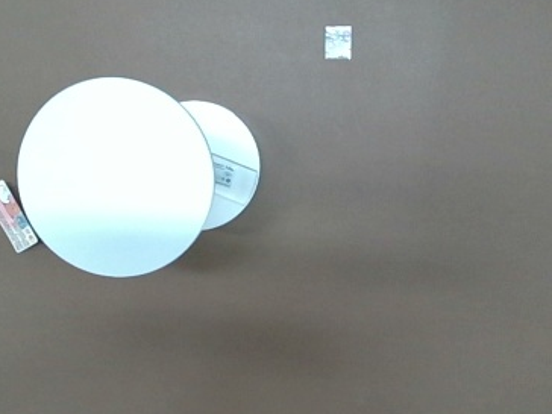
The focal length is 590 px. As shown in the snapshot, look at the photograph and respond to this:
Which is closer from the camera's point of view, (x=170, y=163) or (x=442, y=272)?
(x=170, y=163)

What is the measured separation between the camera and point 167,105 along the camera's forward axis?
0.329 meters

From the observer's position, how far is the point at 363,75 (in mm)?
549

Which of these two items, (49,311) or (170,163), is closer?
(170,163)

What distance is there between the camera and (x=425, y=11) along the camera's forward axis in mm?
543

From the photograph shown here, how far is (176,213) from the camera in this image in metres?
0.338

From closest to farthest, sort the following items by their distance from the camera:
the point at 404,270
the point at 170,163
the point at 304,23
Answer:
the point at 170,163 < the point at 304,23 < the point at 404,270

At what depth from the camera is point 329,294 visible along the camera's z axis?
578mm

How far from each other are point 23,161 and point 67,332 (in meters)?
0.293

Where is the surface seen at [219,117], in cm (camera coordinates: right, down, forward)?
(-5.1, -7.9, 51.7)

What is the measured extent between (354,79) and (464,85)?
0.102m

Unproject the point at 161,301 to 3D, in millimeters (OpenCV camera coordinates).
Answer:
(-113, 93, 574)

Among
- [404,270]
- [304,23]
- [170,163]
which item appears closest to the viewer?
[170,163]

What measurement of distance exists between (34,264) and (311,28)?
0.350 metres

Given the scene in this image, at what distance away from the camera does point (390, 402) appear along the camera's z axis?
59.4 centimetres

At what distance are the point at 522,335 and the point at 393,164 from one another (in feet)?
0.703

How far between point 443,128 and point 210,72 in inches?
8.81

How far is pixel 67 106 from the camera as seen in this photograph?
328 millimetres

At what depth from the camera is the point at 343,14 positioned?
541 millimetres

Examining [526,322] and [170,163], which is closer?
[170,163]

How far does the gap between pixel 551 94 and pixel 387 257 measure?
0.212 metres

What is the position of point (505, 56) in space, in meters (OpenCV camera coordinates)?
(0.210, -0.138, 0.551)

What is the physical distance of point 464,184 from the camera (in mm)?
567
